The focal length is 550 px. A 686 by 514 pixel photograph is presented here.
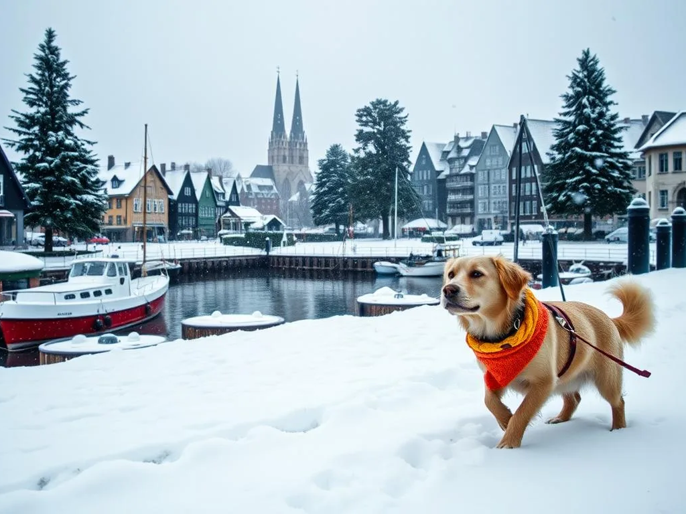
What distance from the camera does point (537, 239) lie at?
197ft

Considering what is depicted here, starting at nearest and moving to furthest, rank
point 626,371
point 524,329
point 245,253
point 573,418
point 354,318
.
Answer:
point 524,329 → point 573,418 → point 626,371 → point 354,318 → point 245,253

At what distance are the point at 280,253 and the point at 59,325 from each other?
37964mm

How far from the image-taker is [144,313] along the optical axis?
931 inches

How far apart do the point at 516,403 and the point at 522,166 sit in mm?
71220

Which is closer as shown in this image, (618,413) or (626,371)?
(618,413)

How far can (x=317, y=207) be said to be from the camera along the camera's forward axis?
2842 inches

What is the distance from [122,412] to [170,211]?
75468mm

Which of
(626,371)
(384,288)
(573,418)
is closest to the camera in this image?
(573,418)

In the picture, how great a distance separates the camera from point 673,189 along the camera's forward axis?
50325 millimetres

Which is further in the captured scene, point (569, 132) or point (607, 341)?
point (569, 132)

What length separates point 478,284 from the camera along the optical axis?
10.8 ft

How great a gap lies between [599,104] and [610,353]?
49.3 metres

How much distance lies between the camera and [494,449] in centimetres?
344

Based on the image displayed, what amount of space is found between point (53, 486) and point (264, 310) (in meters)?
25.8

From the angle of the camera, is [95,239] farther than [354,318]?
Yes

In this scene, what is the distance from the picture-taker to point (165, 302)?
106 ft

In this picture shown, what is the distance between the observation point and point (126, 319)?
72.5 ft

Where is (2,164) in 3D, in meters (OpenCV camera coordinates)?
(-25.26, -6.83, 40.12)

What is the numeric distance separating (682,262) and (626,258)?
72.0 feet

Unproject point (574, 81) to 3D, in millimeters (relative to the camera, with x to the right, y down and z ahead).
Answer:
(19684, -14984, 47800)

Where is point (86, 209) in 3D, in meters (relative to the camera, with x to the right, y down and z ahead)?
(-19.32, -3.56, 41.02)

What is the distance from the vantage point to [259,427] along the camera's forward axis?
4122mm
